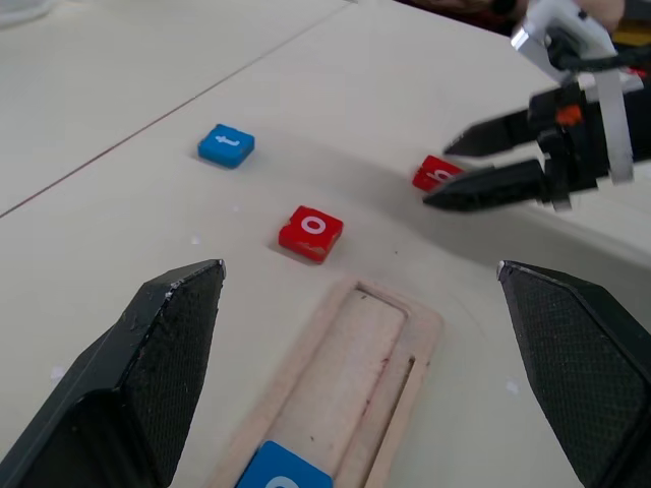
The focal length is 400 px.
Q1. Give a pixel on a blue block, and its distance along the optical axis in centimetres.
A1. <285, 472>, 15.0 cm

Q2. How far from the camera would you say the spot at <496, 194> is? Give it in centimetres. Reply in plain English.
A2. The image puts the spot at <496, 194> at a depth of 23.9 cm.

